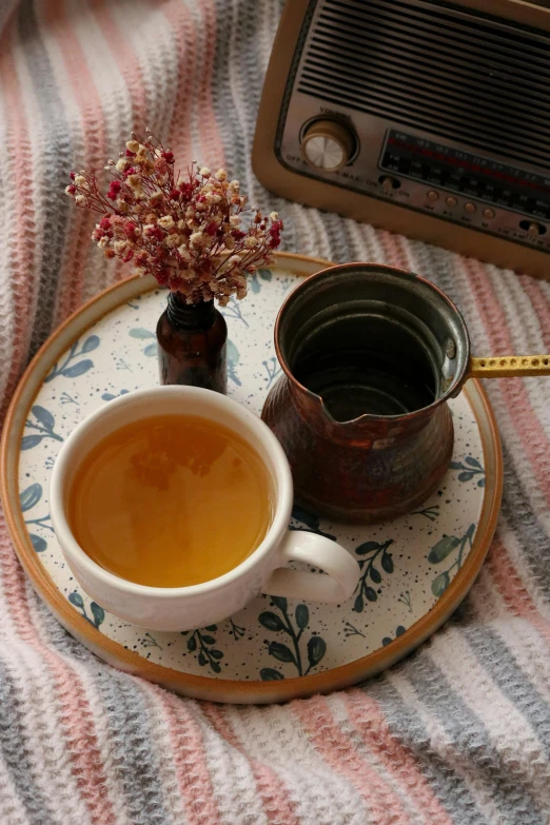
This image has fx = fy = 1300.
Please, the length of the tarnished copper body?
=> 10.8 centimeters or so.
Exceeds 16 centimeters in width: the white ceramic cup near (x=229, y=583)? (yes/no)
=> No
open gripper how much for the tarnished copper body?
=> Best guess: 7.6 centimeters.
